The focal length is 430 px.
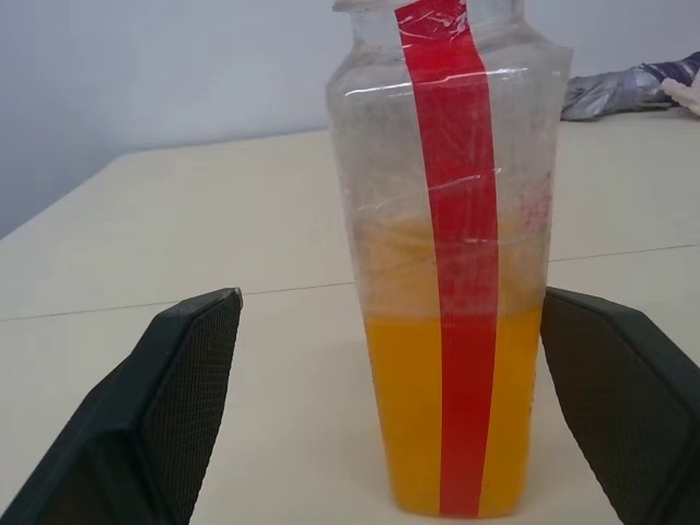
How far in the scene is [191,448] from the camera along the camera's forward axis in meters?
0.07

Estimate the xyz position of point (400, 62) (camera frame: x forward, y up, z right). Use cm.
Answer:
(8.2, 3.9, 1.0)

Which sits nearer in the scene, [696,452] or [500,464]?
[696,452]

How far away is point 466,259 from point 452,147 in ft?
0.08

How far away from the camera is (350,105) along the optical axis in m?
0.08

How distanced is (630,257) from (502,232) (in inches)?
7.75

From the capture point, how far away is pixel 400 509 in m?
0.13

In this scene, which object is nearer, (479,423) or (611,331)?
(611,331)

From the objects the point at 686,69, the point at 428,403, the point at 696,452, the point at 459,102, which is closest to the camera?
the point at 696,452

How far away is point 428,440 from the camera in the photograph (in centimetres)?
11.4

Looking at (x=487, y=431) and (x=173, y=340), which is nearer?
(x=173, y=340)

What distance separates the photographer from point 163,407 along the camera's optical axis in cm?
6.1

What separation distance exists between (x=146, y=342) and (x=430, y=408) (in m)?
0.07

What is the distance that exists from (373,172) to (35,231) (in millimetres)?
444

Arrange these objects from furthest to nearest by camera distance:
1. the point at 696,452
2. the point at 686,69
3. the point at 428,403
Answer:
1. the point at 686,69
2. the point at 428,403
3. the point at 696,452

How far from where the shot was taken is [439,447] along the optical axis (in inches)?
4.53

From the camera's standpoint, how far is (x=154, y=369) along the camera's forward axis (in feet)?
0.21

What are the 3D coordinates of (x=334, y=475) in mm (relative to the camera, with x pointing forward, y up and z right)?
(144, -72, -5)

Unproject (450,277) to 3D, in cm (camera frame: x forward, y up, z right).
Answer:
(9.1, -0.3, 2.1)

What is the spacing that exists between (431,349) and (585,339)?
33 mm

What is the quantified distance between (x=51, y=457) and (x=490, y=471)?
0.10m

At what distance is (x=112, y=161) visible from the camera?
0.62 meters

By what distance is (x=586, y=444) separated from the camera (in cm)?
7.8
